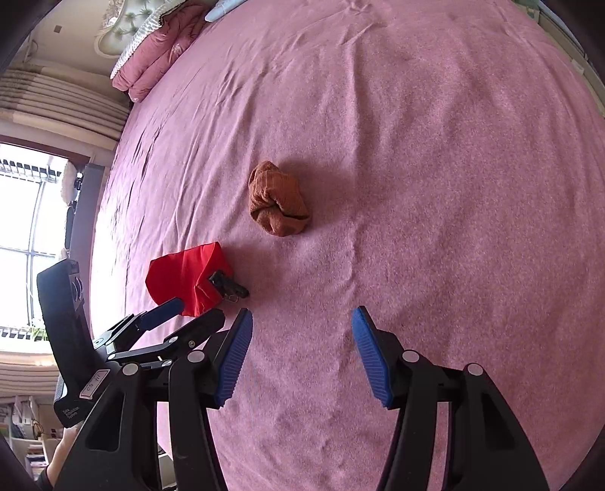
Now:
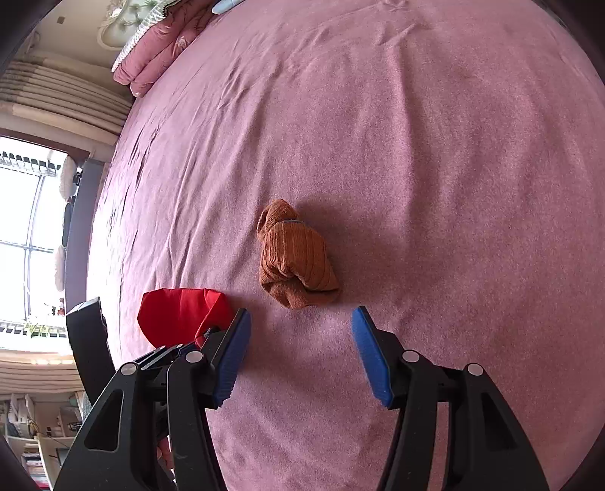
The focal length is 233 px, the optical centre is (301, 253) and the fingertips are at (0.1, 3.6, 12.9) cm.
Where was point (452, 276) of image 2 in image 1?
[394, 195]
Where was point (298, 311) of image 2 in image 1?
[280, 239]
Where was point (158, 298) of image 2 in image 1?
[163, 263]
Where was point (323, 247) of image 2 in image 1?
[296, 185]
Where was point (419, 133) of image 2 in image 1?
[364, 103]
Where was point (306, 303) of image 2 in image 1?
[283, 224]
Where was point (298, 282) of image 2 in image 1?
[276, 207]
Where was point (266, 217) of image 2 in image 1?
[255, 172]
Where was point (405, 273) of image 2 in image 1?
[357, 196]
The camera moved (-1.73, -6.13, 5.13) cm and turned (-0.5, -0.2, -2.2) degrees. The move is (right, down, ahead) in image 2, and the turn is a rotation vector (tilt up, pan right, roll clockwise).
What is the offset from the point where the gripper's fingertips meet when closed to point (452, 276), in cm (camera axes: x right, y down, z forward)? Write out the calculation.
In image 1: (394, 195)
Lens distortion: too large to triangulate
Depth by eye ≈ 12.4 cm
Right of the camera ≈ 9.6 cm
Down from the camera ≈ 1.4 cm
From the fingertips = (right, down, depth) - fingertips = (9.6, 1.4, 12.4) - (0.1, 3.6, 12.9) = (9.5, -2.2, -0.5) cm
Between the fingers? no
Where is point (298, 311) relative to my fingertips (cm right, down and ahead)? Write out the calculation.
In image 1: (280, 239)
Lens distortion: small
Without the rotation = (280, 239) rotated by (0.5, 0.2, 2.2) degrees = (281, 236)
Shift in y = 236 - 311 = -75 px
Pixels from centre = 236 - 253 = -17 px
Depth = (focal length · move down - pixels from centre · move ahead) / shift = (233 · (-6.13) - (-17) · 5.13) / (-75) = (-1428.29 - (-87.21)) / (-75) = -1341.08 / (-75) = 17.9 cm
Right of the camera = (x - centre x) · depth / focal length = (298 - 301) · 17.9 / 233 = -0.2 cm
Down from the camera = (y - centre y) · depth / focal length = (311 - 253) · 17.9 / 233 = 4.5 cm
From the fingertips = (right, down, depth) - fingertips = (-0.2, 4.5, 17.9) - (0.1, 3.6, 12.9) = (-0.3, 0.9, 5.0) cm
Between the fingers? no
